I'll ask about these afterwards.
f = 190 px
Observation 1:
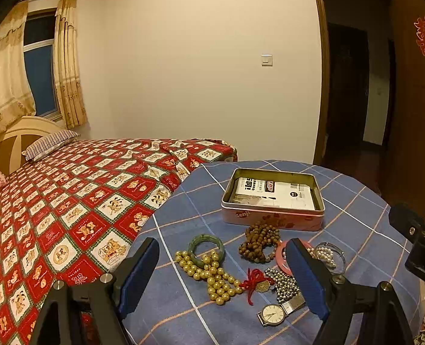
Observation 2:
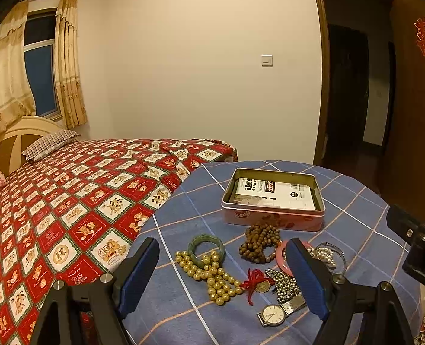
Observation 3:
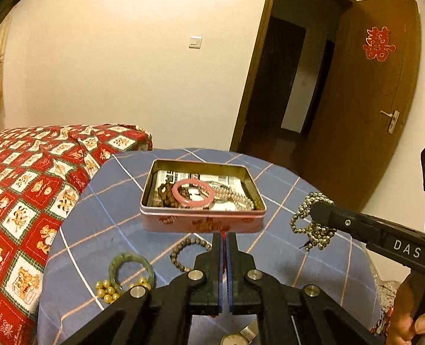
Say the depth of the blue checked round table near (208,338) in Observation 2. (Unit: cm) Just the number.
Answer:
15.4
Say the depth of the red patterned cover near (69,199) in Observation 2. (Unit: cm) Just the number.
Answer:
46.8
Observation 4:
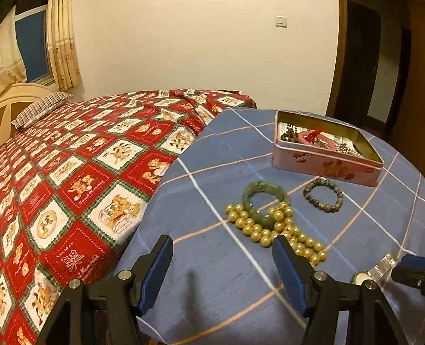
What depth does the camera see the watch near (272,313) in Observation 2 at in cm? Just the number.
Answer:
17.3
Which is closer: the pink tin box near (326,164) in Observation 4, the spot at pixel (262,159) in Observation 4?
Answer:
pink tin box near (326,164) in Observation 4
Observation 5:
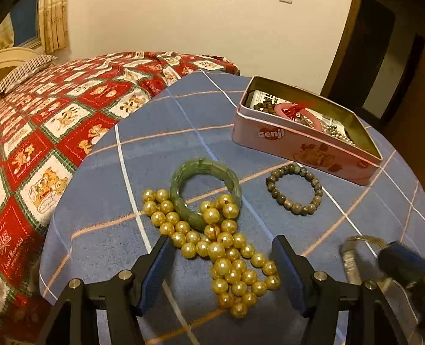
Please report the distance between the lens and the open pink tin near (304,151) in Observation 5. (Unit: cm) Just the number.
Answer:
19.2
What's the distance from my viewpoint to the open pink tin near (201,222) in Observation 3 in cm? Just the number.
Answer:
27.1
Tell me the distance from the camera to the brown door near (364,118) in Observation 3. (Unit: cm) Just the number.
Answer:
94.0
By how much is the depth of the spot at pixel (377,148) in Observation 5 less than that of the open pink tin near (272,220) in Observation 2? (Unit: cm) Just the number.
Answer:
14.5
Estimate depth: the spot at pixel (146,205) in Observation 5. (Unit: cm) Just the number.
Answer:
13.1
